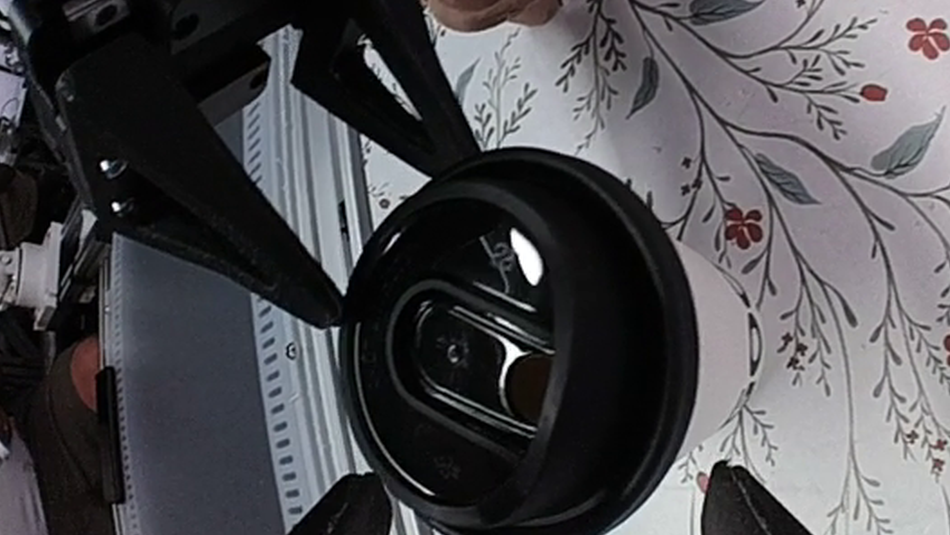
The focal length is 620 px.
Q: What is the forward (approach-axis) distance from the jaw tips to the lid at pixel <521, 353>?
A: 1.0 inches
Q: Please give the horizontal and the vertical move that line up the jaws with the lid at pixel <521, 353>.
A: 0.1 inches to the left and 0.5 inches up
